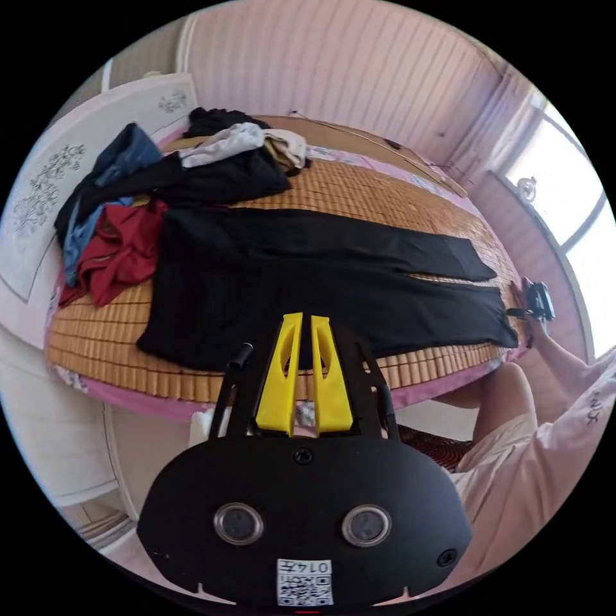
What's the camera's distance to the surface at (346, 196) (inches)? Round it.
18

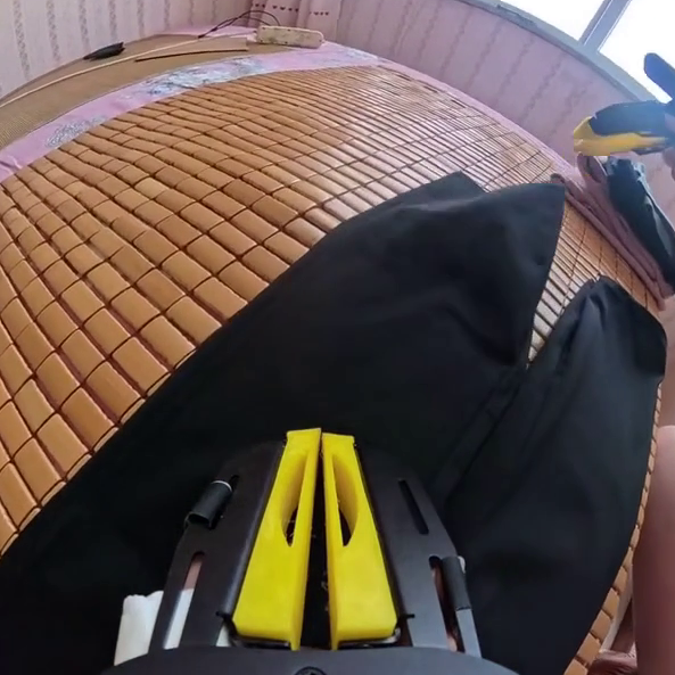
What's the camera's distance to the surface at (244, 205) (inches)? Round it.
11

